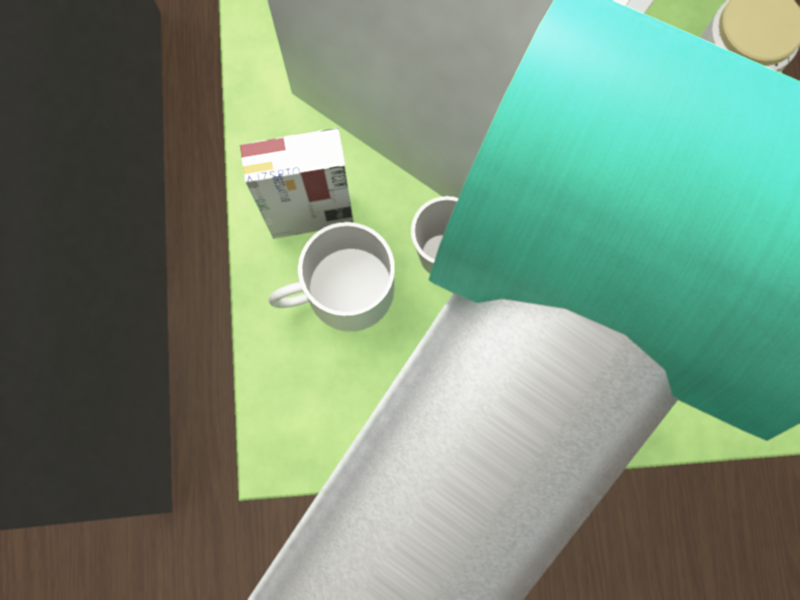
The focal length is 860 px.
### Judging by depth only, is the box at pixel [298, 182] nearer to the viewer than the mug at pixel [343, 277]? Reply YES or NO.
YES

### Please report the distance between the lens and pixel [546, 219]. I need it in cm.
24.3

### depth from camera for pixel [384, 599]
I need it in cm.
28.6

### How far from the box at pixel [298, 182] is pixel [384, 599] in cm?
53.1

